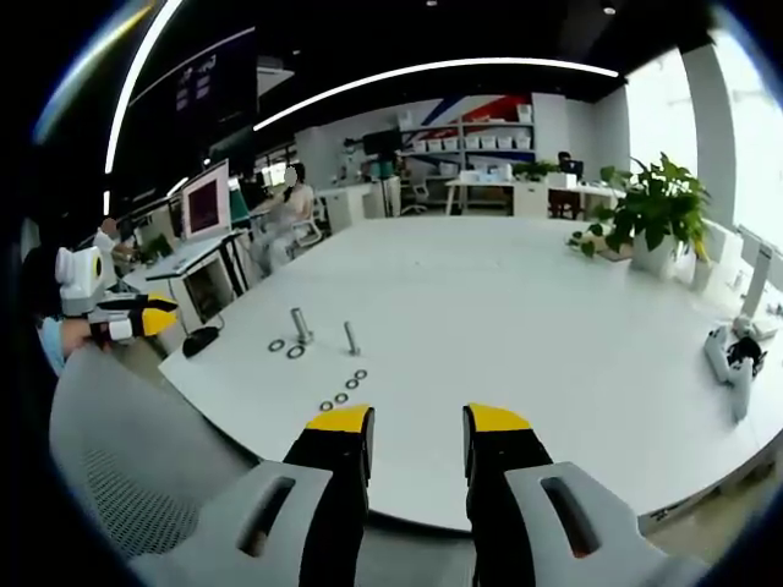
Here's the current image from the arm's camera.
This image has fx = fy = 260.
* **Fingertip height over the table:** 164 millimeters
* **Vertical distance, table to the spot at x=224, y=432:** 0 millimeters
